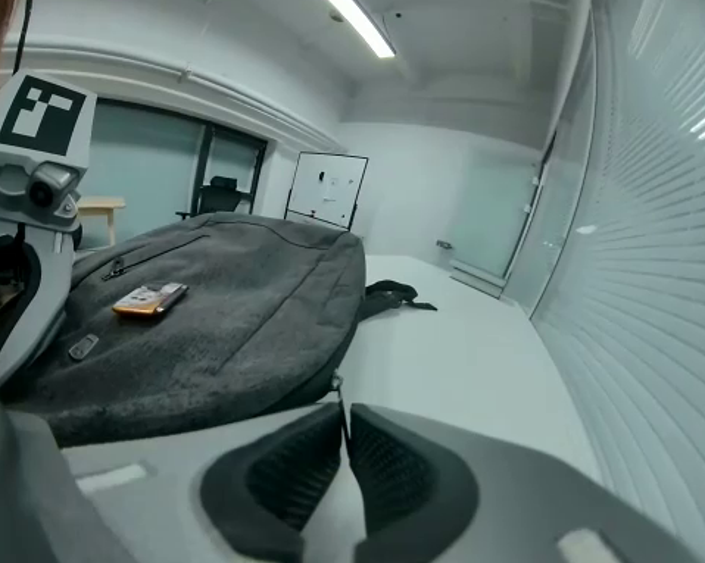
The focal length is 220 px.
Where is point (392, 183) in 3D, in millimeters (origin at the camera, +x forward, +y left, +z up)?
(3091, -580, 1443)

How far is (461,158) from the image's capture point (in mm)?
2533

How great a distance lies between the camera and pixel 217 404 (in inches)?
3.31

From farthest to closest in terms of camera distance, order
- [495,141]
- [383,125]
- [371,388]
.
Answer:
1. [383,125]
2. [495,141]
3. [371,388]

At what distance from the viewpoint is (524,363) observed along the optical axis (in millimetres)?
307

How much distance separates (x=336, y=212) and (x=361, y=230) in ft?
2.144

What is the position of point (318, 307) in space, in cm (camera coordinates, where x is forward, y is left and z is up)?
(18.4, 2.9, -2.2)

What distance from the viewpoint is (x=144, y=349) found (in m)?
0.101

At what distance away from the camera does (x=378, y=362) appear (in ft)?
0.711

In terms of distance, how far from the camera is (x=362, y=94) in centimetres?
323.4

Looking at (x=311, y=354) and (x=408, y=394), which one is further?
(x=408, y=394)

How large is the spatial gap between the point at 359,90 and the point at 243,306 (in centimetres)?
459.5

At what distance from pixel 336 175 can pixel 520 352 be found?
9.797 ft

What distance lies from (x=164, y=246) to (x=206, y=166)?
3.325 meters

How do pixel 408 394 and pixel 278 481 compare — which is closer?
pixel 278 481

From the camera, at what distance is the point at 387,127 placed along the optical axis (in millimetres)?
3049

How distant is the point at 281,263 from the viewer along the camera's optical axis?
279 millimetres

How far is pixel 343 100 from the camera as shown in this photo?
3335 millimetres

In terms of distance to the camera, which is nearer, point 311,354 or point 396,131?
point 311,354

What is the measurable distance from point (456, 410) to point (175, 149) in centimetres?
350.0

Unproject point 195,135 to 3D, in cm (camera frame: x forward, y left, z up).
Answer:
(224.0, 202.2, 192.9)

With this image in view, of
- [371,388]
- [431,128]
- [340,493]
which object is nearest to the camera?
[340,493]

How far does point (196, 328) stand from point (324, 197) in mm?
3116
